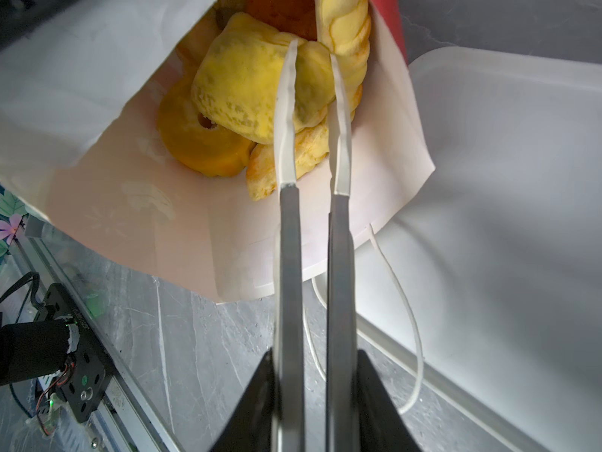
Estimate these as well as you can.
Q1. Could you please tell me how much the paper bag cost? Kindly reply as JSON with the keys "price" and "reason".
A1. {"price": null, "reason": "I'm sorry, but the price of the bag can't be told from the photo."}

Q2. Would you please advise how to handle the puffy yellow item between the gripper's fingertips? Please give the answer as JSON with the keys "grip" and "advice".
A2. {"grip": "gentle", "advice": "Please close the fingers slowly and lightly so that it isn't crushed, then lift it clear of the bag's edges."}

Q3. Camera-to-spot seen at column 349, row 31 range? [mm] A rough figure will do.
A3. 122 millimetres.

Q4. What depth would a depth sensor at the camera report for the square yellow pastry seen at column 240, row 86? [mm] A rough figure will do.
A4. 155 millimetres.

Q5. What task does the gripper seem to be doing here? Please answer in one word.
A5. Picking

